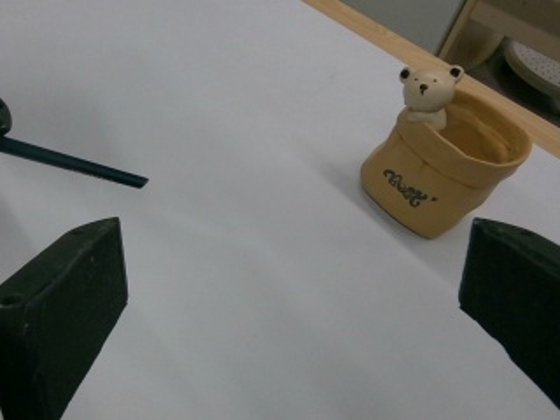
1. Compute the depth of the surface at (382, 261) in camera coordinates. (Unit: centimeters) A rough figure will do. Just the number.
26
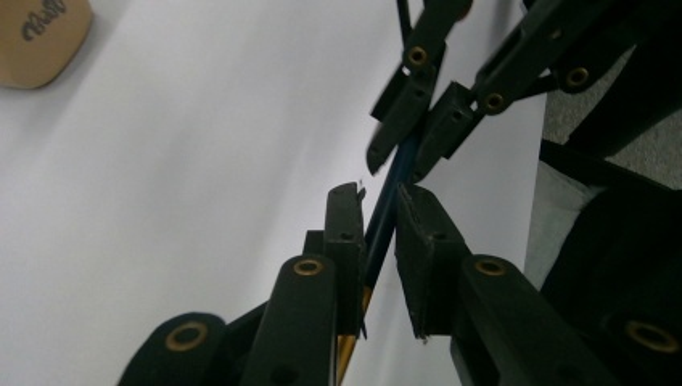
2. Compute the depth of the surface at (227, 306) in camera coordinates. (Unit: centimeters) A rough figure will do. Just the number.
18
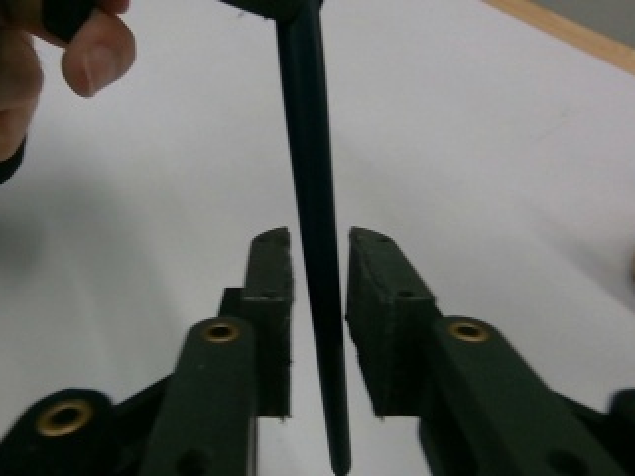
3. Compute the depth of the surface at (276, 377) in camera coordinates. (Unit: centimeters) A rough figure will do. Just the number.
7
